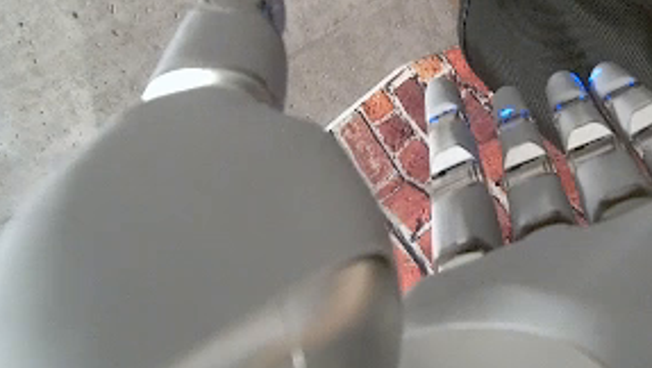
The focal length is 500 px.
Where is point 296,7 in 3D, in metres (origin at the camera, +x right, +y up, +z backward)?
(-0.052, 0.309, -0.985)

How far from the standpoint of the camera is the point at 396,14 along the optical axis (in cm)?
102.4

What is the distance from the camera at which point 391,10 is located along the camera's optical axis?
3.337 feet

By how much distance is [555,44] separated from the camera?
283mm

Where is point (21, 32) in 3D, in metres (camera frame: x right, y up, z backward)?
(-0.461, 0.230, -0.949)

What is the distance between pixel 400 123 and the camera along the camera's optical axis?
1042 mm

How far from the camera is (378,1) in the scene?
1.00m

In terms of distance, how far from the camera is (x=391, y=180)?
972 mm

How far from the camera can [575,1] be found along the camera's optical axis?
10.57 inches

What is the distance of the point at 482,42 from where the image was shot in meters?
0.34

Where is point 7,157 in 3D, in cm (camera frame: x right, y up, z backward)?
(-51.0, 5.3, -104.5)

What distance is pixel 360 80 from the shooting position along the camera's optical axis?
108.3 cm
